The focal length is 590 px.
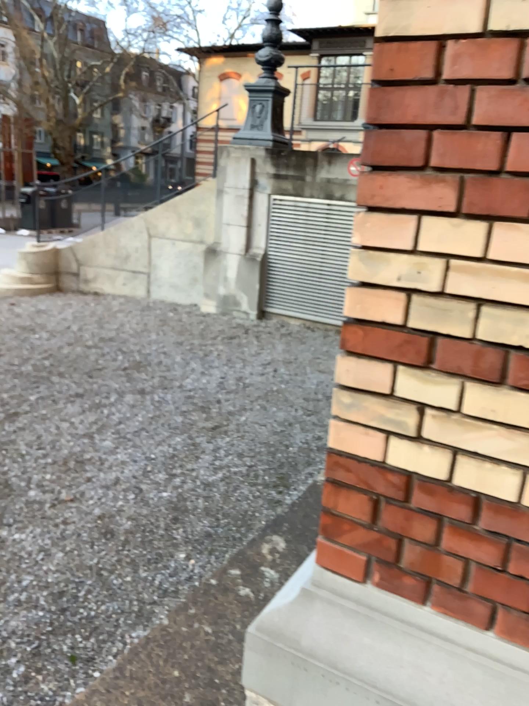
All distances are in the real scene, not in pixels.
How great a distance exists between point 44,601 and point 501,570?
1979 millimetres

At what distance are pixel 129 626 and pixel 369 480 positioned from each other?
156 cm

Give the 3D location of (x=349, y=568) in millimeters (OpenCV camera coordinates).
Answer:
(187, 481, 1274)

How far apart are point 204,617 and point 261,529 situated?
2.37 feet

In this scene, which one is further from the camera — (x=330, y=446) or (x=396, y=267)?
(x=330, y=446)

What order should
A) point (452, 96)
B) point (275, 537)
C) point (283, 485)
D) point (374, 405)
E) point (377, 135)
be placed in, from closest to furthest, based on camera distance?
point (452, 96) < point (377, 135) < point (374, 405) < point (275, 537) < point (283, 485)

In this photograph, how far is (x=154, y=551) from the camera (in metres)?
2.80

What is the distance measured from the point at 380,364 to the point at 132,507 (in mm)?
2361

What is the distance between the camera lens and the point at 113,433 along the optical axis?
4059 mm

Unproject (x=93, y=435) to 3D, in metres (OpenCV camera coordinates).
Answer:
(-1.15, 0.61, 4.00)

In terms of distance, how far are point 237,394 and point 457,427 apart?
3.91 metres

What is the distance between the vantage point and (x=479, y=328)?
104 cm

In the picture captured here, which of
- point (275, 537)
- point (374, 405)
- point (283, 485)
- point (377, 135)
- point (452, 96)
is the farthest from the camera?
point (283, 485)

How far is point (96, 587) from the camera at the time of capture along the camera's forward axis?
252 centimetres

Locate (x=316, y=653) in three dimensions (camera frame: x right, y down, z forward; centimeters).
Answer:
(11, 66, 125)

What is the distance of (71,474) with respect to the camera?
136 inches

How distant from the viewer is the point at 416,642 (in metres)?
1.20

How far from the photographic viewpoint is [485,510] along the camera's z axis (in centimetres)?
110

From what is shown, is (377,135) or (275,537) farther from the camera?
(275,537)

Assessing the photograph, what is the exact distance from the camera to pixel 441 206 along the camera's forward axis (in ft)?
3.38

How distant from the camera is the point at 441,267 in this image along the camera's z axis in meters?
1.05

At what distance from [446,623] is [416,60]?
1.07 metres

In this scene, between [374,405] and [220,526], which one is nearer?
[374,405]
